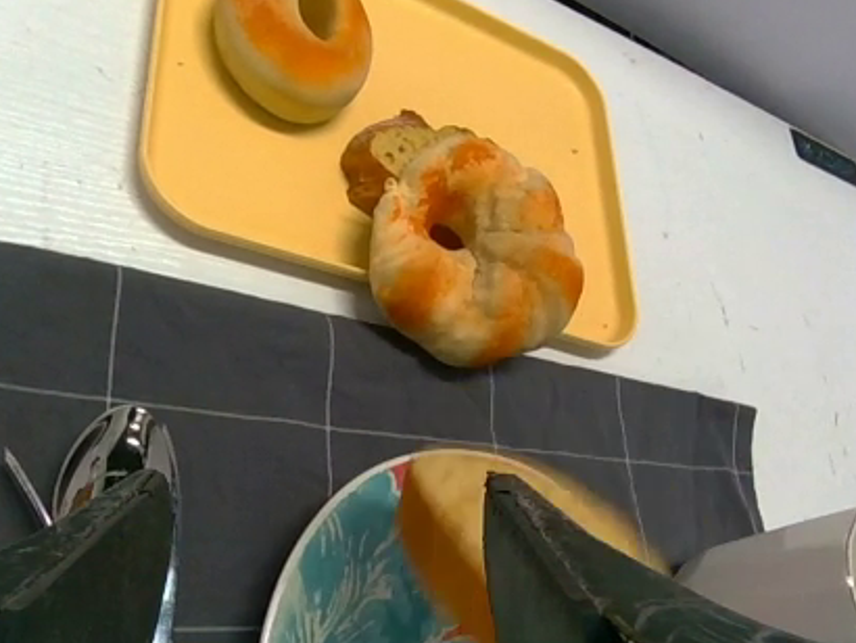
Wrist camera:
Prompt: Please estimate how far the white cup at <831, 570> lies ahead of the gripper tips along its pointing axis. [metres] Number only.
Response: 0.086

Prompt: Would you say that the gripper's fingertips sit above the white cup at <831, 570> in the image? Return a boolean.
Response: true

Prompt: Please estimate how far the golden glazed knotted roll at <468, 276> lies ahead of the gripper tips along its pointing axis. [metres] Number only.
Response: 0.206

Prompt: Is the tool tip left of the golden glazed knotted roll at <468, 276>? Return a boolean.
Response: true

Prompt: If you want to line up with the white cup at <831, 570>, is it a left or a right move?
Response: right

